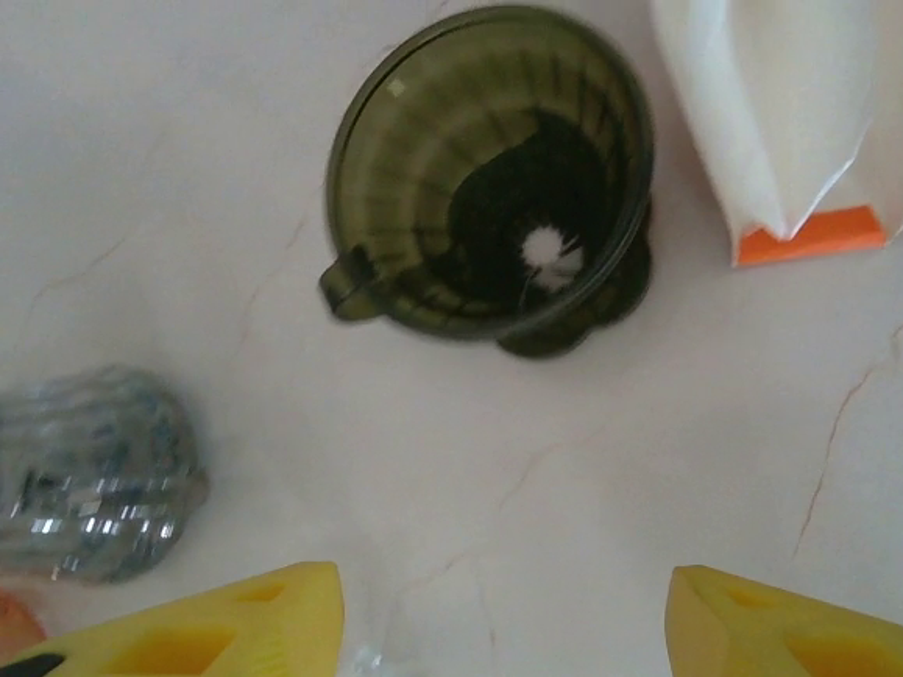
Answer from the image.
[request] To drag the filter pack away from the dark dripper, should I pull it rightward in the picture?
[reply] yes
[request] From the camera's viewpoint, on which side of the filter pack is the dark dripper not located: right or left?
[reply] right
